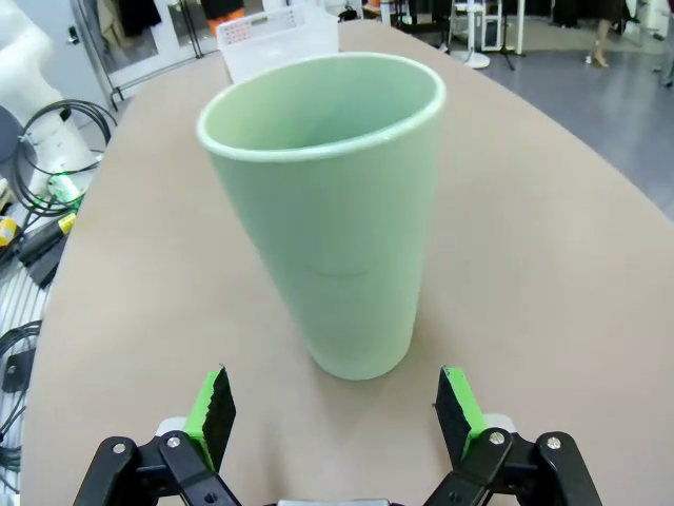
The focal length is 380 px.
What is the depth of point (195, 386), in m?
0.228
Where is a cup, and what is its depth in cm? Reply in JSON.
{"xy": [337, 221], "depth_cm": 11.6}
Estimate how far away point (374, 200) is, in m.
0.113
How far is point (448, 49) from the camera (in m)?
2.567
